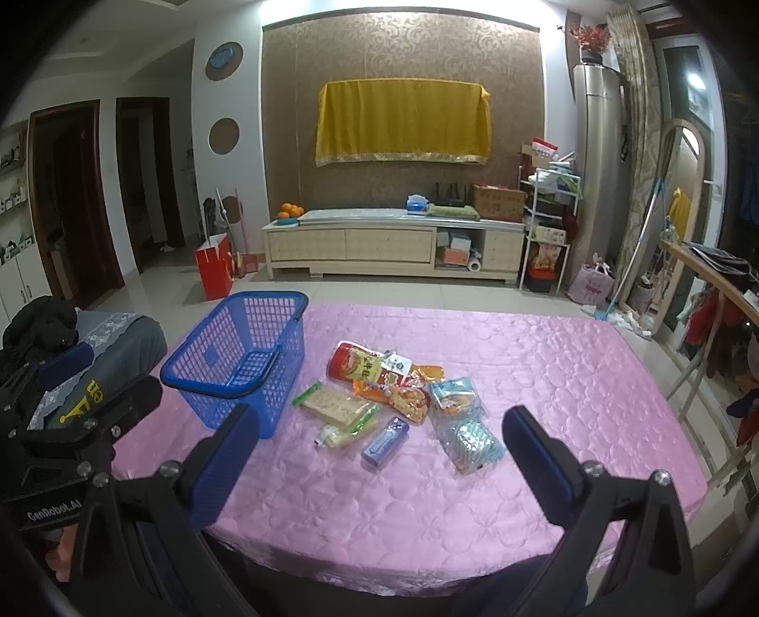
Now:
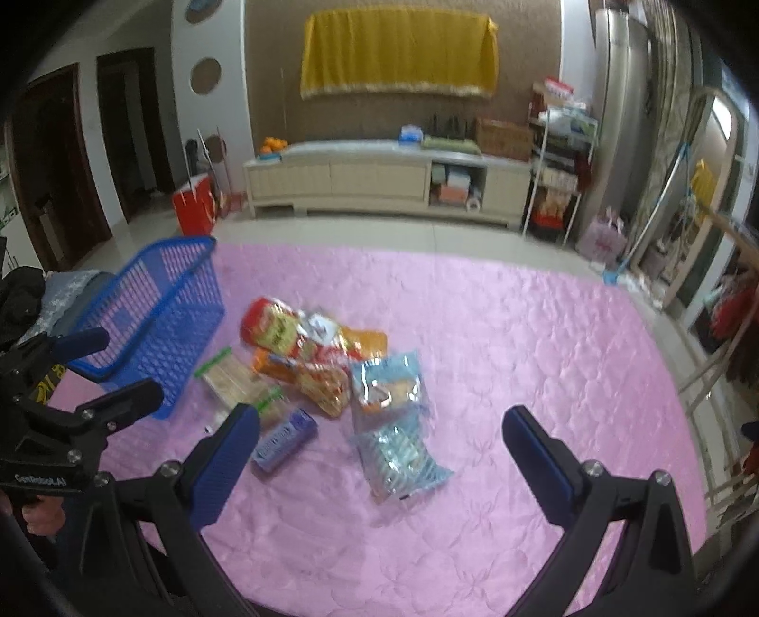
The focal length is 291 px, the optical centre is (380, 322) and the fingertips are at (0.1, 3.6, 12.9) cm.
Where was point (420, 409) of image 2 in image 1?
[480, 410]
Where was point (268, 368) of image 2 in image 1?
[364, 392]
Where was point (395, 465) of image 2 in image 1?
[474, 442]
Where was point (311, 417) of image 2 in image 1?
[405, 423]
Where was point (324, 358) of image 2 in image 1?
[405, 383]
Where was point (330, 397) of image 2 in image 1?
[415, 409]
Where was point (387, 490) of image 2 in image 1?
[467, 464]
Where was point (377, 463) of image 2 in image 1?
[461, 444]
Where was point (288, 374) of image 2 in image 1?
[381, 395]
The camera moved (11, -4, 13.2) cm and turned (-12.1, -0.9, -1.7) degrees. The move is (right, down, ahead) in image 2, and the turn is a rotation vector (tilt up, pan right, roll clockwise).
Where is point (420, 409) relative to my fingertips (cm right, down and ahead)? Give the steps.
In image 1: (480, 410)
Lens distortion: too large to triangulate
Estimated depth ≈ 28.4 cm
Right of the camera ≈ 4.1 cm
Down from the camera ≈ 8.9 cm
Offset = (right, down, depth) - fingertips = (4.1, 8.9, 28.4) - (0.1, 3.6, 12.9) = (4.0, 5.3, 15.5) cm
Would closing now pinch that exact spot? no
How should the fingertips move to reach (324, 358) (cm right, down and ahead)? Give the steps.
In image 1: (405, 383)
Lens distortion: small
Corrected for the turn = (405, 383) rotated by (12.1, 0.9, 1.7) degrees = (408, 321)
Parallax in x = 408 - 324 = 84 px
Pixels from centre = 408 - 380 = 28 px
Depth = (focal length × move right - pixels from centre × move ahead) / parallax = (291 × 11 - 28 × 13.2) / 84 = (3201 - 369.6) / 84 = 2831.4 / 84 = 33.7 cm
Right of the camera ≈ -6.6 cm
Down from the camera ≈ 4.3 cm
Offset = (right, down, depth) - fingertips = (-6.6, 4.3, 33.7) - (0.1, 3.6, 12.9) = (-6.7, 0.7, 20.8) cm
Would closing now pinch that exact spot? no
